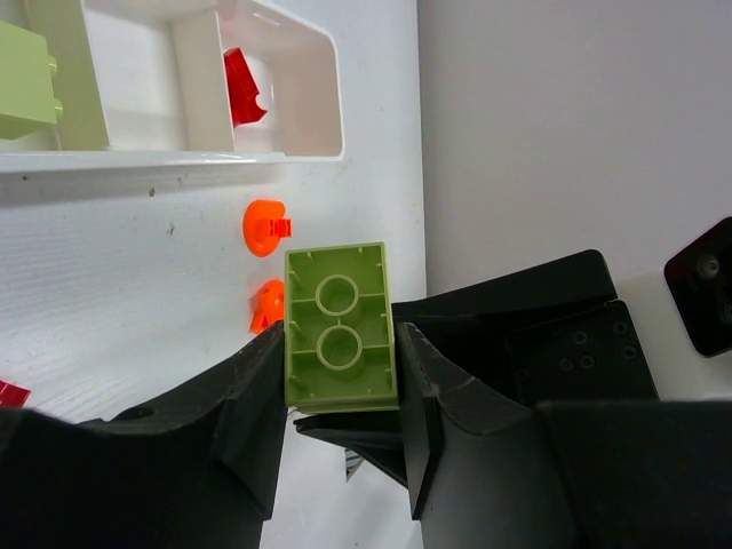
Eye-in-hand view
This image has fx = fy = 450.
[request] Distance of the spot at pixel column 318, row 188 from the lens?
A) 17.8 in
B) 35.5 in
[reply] A)
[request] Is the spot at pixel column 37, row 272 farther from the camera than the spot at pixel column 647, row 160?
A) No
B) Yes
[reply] A)
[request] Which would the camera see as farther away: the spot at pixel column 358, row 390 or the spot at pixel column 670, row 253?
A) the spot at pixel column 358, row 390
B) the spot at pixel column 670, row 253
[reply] B)
